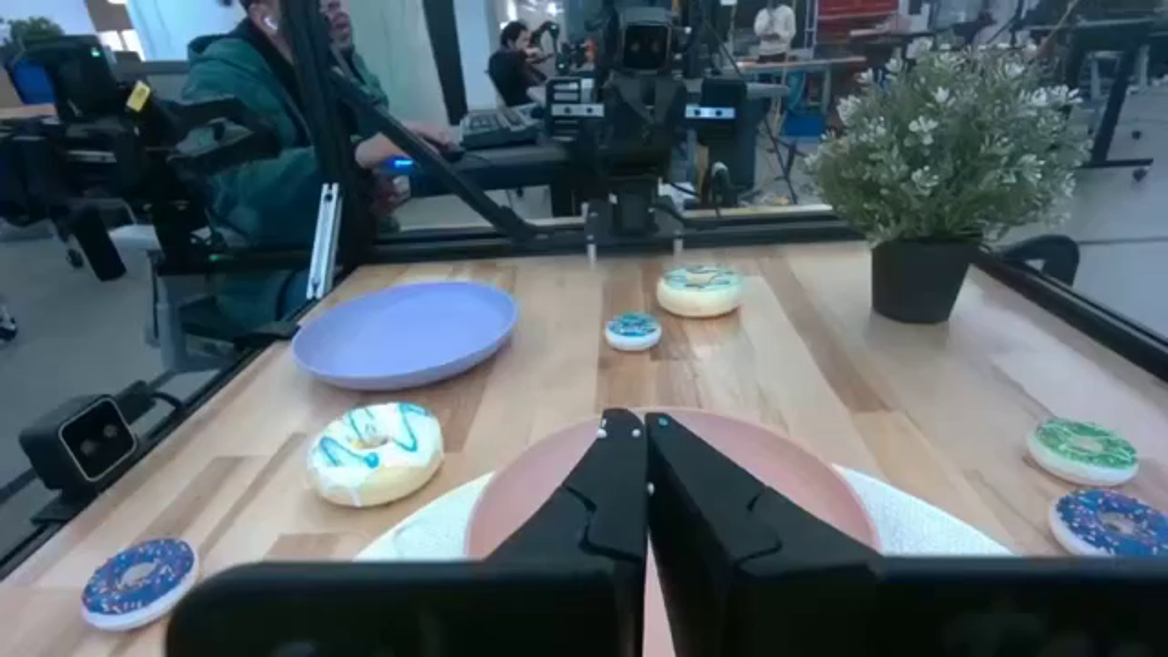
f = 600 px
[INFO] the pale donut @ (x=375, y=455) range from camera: 349 millimeters
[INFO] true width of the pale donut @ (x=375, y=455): 78 millimeters
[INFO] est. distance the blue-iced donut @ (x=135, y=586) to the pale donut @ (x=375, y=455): 126 millimeters
